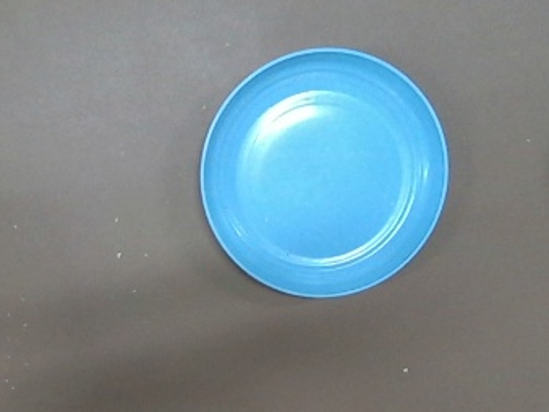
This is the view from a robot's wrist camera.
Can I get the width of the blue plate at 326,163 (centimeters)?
19.8 centimeters
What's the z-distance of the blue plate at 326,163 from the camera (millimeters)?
514 millimeters
